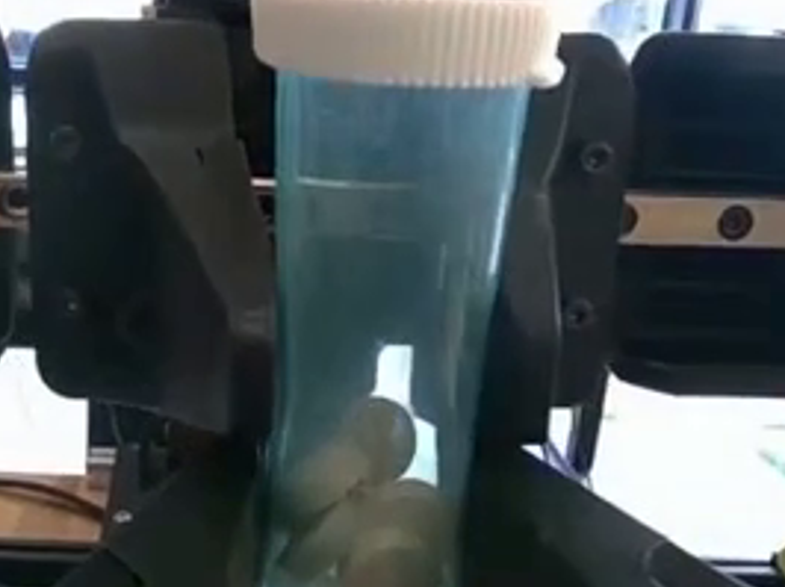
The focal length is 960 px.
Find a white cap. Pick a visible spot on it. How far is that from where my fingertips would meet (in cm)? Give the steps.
Where the fingertips would meet: pixel (361, 466), depth ~ 10.9 cm
White cap: pixel (379, 19), depth ~ 7.6 cm
Forward = object depth - fingertip depth = 7.6 - 10.9 = -3.3 cm
Right of the fingertips ~ -0.2 cm
Down from the fingertips ~ -4.1 cm
Distance = sqrt(forward**2 + right**2 + down**2) = sqrt((-3.3)**2 + (-0.2)**2 + (-4.1)**2) = 5.3 cm
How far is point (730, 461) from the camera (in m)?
2.744
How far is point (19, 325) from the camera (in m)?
0.168
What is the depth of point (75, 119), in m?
0.145
